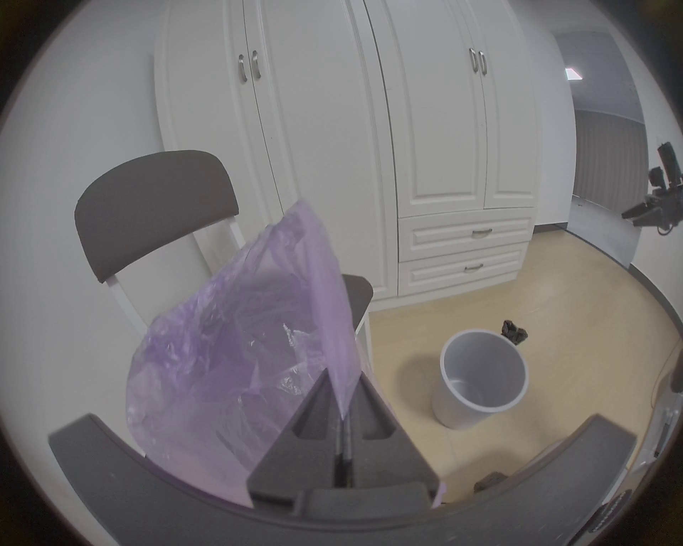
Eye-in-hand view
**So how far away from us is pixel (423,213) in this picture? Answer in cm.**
63.3 cm

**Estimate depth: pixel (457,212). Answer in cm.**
63.2 cm

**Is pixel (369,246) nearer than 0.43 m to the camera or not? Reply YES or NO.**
NO

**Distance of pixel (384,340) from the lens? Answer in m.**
0.736 m

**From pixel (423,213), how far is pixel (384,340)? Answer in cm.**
53.1 cm

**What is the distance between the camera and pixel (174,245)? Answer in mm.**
685 mm

